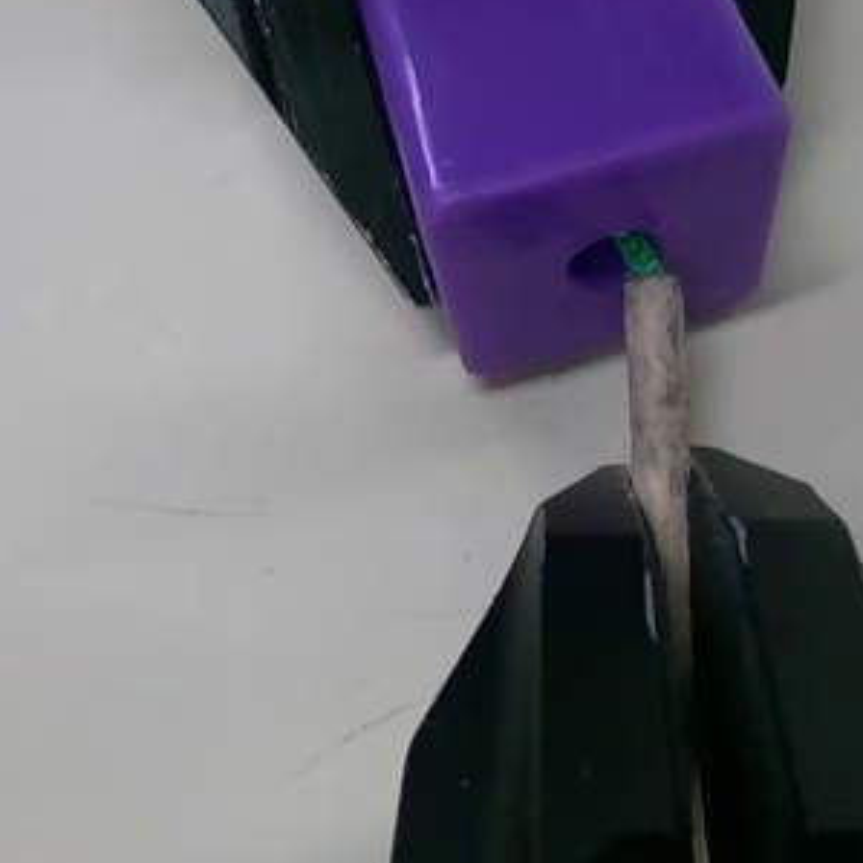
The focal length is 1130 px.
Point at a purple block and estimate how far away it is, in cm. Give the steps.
Location: (581, 90)
Opposite edges: (406, 166), (765, 67)
Size in pixels = √((765 − 406)² + (166 − 67)²) = 372 px
Real size ≈ 3.0 cm
Distance from the camera = focal length × real size / size in pixels = 1130 × 3.0 / 372 = 9.1 cm
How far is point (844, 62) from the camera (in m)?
0.120
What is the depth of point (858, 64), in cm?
12.0
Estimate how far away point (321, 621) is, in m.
0.103
